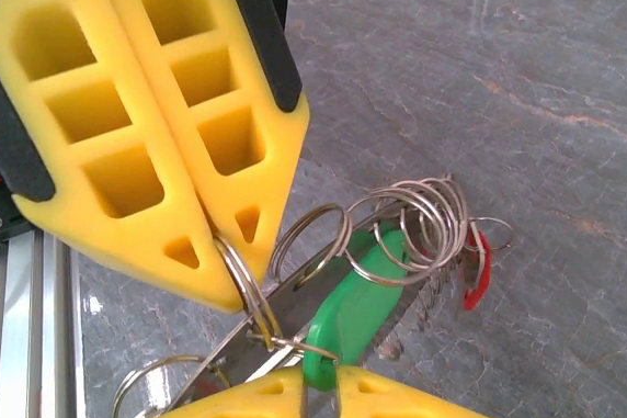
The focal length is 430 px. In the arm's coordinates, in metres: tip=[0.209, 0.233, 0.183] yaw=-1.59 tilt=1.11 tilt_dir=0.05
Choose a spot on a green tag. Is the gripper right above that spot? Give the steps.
Green tag: at (348, 320)
Where the gripper would land: (324, 385)
Gap right in the picture: about 0.006 m
Gap up in the picture: about 0.016 m
Picture right, in the arm's axes = (cos(yaw), sin(yaw)) = (cos(-1.59), sin(-1.59)) = (-0.019, -1.000)
Picture up, in the arm's axes = (-sin(yaw), cos(yaw)) = (1.000, -0.019)
Move = gap right * picture right + gap up * picture up = 0.006 * (-0.019, -1.000) + 0.016 * (1.000, -0.019) = (0.016, -0.006) m
Goal = tip + move = (0.209, 0.233) + (0.016, -0.006) = (0.225, 0.227) m
Length of the move = sqrt(0.016^2 + (-0.006)^2) = 0.017 m
Lined up (within 0.02 m)? 0.017 < 0.02, so yes
